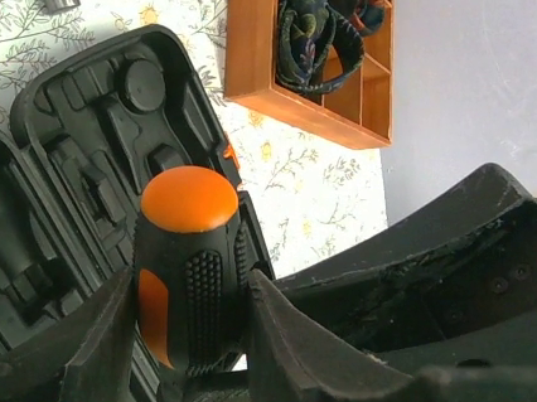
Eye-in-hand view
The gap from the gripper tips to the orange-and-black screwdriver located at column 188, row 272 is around 4 cm.
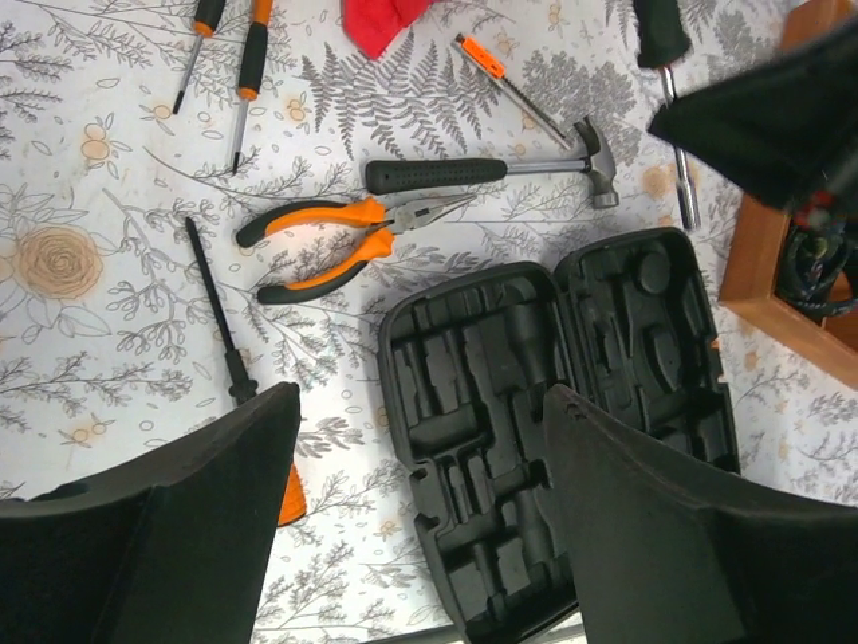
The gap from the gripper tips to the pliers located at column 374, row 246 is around 20 cm.
